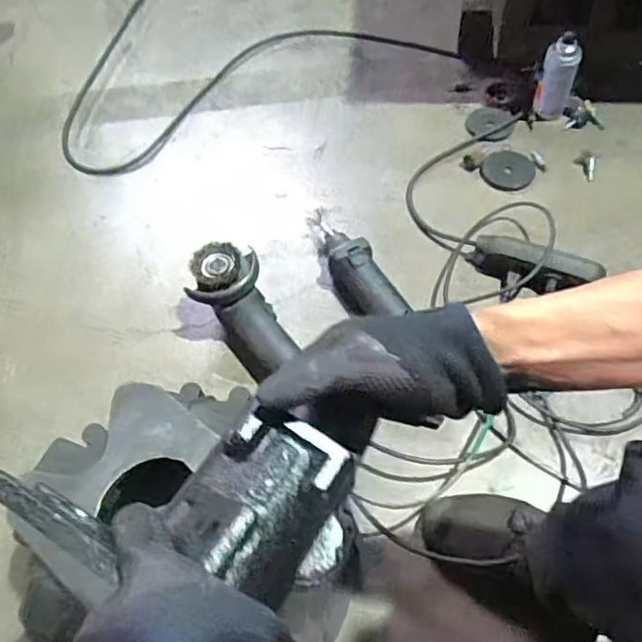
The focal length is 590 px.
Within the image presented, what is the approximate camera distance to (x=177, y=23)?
1326 mm

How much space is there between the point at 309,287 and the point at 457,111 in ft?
1.602

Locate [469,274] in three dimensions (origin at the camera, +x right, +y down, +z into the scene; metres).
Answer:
(0.226, -0.072, 0.885)

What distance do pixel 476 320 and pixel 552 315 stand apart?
4.4 cm

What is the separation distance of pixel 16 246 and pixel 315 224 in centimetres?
48.2

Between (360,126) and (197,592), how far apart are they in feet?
3.193

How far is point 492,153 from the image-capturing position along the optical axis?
3.346 ft

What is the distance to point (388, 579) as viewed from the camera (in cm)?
68.0

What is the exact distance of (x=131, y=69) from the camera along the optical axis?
1.257 metres

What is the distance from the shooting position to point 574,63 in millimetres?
991

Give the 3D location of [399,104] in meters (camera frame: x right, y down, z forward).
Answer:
(0.152, -0.420, 1.124)

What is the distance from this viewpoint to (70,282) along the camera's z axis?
94.1 centimetres

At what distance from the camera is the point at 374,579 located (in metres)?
0.682

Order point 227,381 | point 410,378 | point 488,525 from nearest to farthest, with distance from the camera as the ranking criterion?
point 410,378 < point 488,525 < point 227,381

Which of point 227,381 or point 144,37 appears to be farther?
point 144,37

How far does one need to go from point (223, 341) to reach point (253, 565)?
0.542 meters

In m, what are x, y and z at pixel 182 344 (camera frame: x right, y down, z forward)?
(-0.200, 0.032, 0.875)

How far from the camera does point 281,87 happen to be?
4.061 ft

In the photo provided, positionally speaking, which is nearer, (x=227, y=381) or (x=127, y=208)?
(x=227, y=381)

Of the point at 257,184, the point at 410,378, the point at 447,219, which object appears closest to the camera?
the point at 410,378

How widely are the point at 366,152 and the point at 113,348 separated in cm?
55.9

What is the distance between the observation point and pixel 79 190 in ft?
3.459
